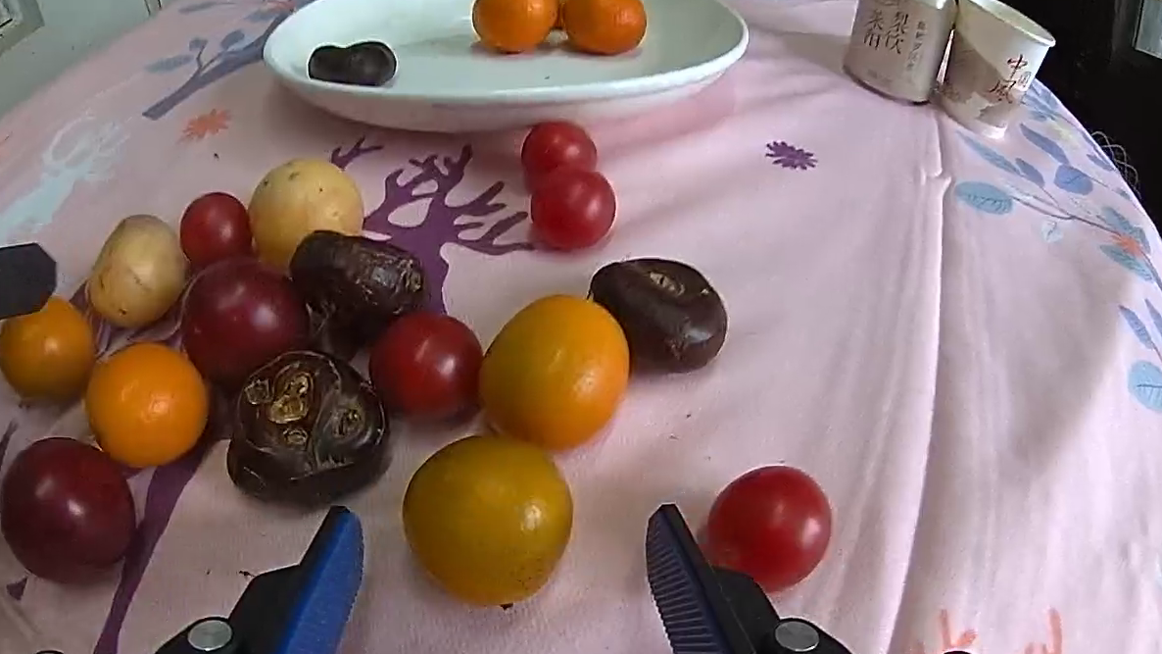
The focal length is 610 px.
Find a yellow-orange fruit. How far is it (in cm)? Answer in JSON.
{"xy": [489, 519], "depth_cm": 11.7}
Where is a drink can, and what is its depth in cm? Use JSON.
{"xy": [897, 28], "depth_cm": 26.4}
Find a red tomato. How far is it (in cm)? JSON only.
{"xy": [770, 527], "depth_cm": 11.9}
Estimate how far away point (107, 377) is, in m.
0.140
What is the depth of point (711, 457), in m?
0.156
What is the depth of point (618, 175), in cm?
23.5
